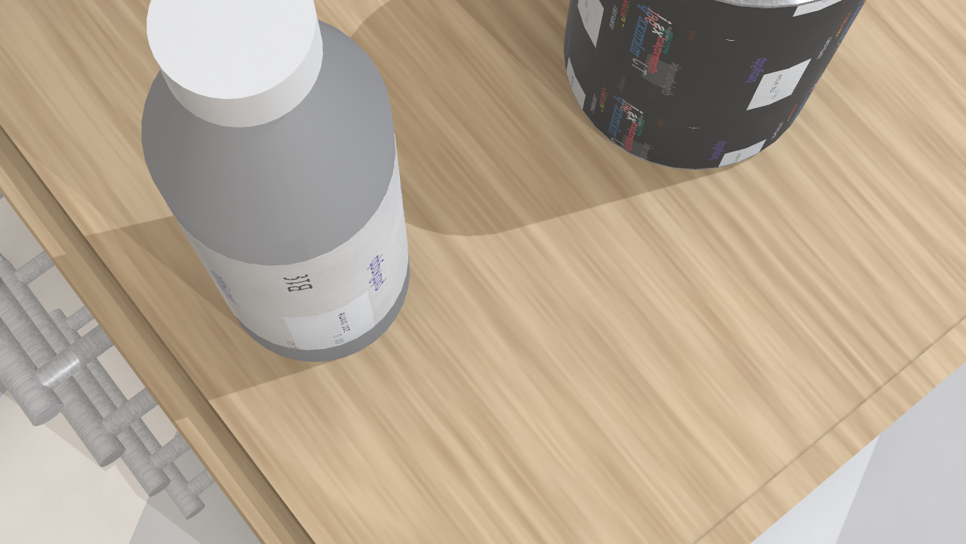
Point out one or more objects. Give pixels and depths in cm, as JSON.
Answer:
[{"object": "bottle", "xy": [279, 170], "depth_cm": 27.3}]

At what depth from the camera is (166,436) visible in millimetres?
734

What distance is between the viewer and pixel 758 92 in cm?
35.6

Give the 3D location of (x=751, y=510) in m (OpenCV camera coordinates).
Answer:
(0.073, 0.065, 0.383)

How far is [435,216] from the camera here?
1.332 feet

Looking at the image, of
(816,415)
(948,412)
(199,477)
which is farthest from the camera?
(948,412)

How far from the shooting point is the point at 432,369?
0.39m

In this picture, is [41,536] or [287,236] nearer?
[287,236]

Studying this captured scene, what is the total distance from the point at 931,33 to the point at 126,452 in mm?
364

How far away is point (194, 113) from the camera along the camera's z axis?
25.8cm

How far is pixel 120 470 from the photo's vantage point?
72.9cm

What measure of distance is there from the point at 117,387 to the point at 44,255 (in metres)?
0.10

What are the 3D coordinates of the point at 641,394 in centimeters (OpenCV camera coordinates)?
(4.4, 3.4, 39.2)

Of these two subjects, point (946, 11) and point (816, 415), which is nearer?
point (816, 415)

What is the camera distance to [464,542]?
380 mm

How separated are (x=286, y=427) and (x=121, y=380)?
380 millimetres

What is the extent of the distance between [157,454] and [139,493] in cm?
13.9

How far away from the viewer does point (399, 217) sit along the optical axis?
0.34m
